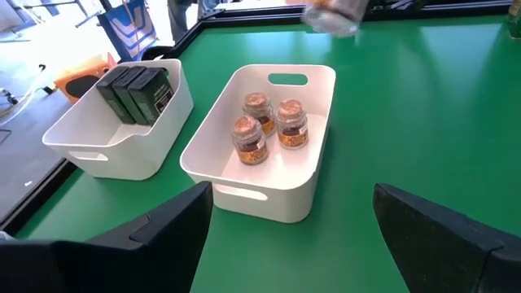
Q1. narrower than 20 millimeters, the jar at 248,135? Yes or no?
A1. no

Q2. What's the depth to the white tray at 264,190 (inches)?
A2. It's 9.5 inches away.

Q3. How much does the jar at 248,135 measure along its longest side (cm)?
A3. That's around 6.5 centimeters.

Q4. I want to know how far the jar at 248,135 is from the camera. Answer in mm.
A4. The camera is 319 millimeters from the jar at 248,135.

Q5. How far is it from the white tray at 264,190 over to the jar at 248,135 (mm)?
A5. Around 97 millimeters, point to point.

